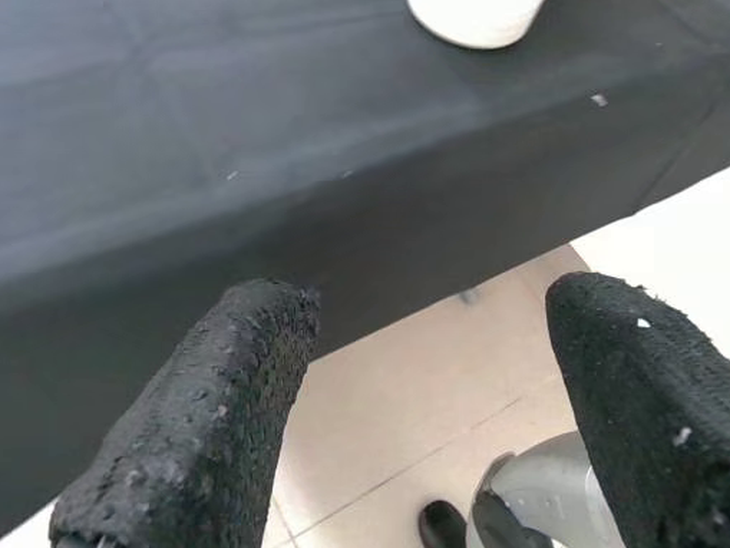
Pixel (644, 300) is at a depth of eight centimetres.
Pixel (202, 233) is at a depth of seventeen centimetres.
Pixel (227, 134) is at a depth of nineteen centimetres.
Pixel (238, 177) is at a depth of eighteen centimetres.
